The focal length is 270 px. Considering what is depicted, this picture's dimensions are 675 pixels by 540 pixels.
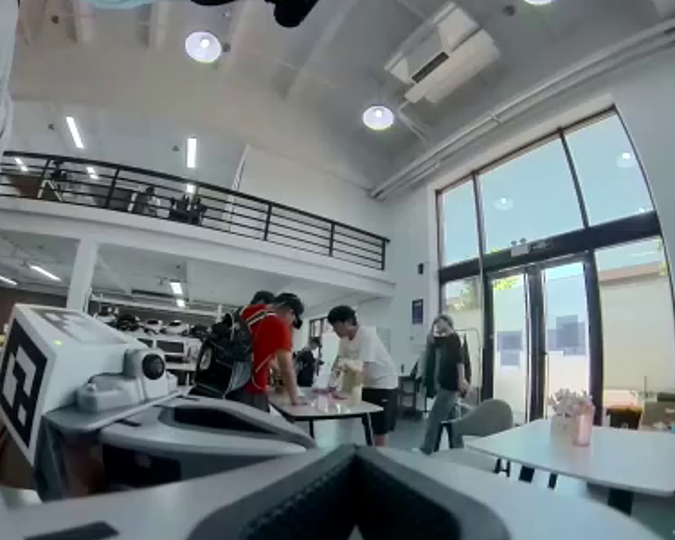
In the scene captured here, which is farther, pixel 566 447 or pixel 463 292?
pixel 463 292

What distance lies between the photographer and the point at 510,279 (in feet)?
12.140

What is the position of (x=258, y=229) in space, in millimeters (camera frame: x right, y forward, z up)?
(-1326, 4573, 695)

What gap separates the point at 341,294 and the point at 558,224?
14.083ft

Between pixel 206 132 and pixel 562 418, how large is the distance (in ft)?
20.050

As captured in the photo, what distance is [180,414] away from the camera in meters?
0.151

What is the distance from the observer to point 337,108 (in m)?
5.091

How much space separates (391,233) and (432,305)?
81.53 inches

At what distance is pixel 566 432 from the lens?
787mm

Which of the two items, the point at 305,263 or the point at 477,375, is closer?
the point at 477,375

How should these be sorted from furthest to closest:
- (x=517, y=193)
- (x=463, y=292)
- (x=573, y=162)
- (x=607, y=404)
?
(x=463, y=292), (x=517, y=193), (x=573, y=162), (x=607, y=404)

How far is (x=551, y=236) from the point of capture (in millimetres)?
3158

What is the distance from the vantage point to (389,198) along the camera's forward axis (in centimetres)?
632.1

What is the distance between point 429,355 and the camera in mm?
4247

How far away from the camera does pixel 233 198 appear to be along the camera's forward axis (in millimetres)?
4766

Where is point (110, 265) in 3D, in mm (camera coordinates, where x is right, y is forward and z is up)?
(-4374, 4533, 244)

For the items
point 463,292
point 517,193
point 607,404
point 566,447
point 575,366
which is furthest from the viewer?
point 463,292

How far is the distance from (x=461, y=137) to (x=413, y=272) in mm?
2608

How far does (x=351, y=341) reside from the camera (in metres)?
2.322

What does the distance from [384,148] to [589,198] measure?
4196 mm

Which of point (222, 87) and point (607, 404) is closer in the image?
point (607, 404)

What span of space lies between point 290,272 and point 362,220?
6.743ft

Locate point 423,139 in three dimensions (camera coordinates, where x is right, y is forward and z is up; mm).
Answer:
(1608, 4974, 2566)
